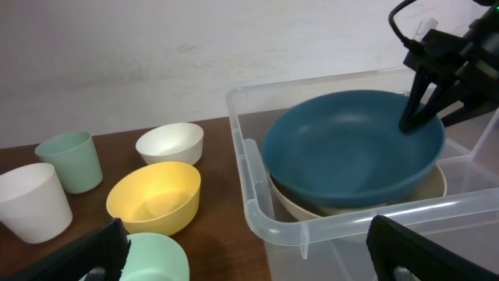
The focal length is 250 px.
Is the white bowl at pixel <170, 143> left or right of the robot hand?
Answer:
Left
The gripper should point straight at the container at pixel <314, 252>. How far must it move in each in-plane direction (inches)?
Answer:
Right: 2.8 inches; down: 6.2 inches
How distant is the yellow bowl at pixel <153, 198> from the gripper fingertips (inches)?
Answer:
12.5 inches
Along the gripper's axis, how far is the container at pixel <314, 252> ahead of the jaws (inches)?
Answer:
4.9 inches
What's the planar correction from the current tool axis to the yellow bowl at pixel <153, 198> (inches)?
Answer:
Left: 5.7 inches; down: 6.6 inches
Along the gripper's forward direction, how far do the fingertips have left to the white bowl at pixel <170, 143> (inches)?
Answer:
14.7 inches
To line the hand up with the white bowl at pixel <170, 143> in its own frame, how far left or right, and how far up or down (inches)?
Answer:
Left: 6.2 inches; down: 5.9 inches
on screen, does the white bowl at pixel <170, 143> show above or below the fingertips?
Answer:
Above
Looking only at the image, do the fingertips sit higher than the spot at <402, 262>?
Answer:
Yes
